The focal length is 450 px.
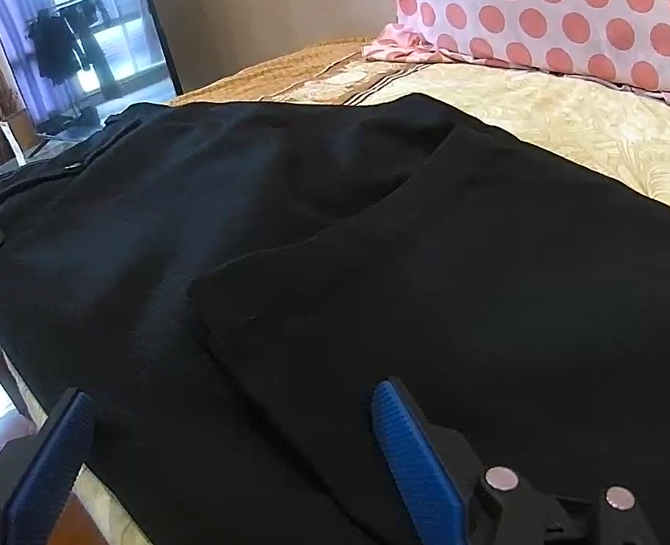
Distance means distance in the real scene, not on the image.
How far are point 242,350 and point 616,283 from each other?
14.2 centimetres

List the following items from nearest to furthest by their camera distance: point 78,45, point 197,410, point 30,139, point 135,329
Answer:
point 197,410 < point 135,329 < point 78,45 < point 30,139

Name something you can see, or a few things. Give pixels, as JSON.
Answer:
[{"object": "yellow bedcover", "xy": [639, 148]}]

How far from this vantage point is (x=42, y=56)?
1.07m

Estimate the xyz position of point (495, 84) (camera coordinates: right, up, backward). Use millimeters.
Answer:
(149, 161, -361)

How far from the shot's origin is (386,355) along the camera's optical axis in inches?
5.53

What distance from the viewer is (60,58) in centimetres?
99.6

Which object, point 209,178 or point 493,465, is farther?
point 209,178

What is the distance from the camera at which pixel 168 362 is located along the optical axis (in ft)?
0.47

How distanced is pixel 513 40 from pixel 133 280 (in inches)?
16.17

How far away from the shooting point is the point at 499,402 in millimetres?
124

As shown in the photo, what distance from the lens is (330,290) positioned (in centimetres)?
15.9

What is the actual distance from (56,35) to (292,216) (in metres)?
1.22

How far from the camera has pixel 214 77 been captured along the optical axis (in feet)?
3.03

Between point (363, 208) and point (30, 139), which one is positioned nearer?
point (363, 208)

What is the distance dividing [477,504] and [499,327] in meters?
0.08

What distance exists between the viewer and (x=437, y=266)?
0.17 metres

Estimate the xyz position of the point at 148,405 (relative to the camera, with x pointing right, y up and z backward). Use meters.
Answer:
(-0.058, -0.043, -0.131)
